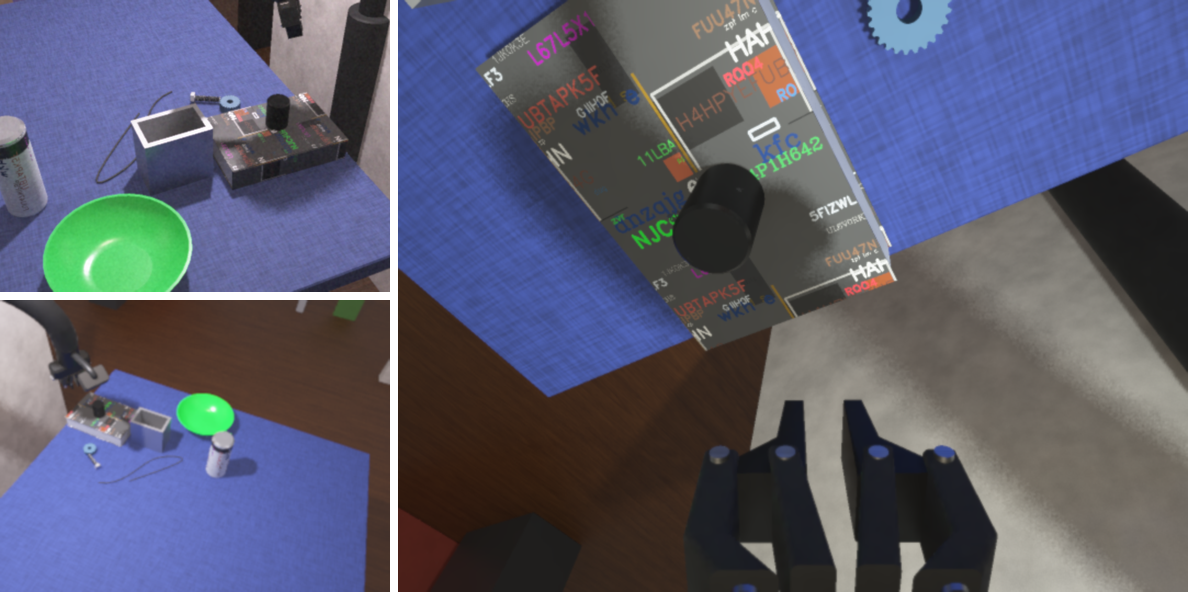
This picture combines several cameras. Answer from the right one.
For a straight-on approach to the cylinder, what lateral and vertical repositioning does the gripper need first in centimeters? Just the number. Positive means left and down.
(3.6, -4.8)
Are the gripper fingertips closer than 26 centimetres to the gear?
yes
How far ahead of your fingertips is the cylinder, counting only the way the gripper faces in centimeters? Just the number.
7.0
